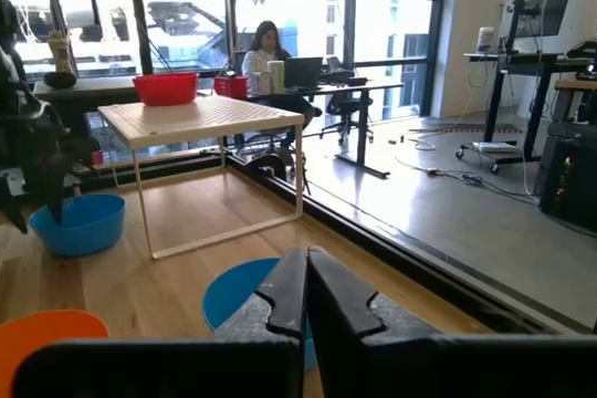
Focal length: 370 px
Question: State the distance between the gripper fingertips and the blue bowl located at (86, 232). [meters] Roughly is fine.
Answer: about 0.41m

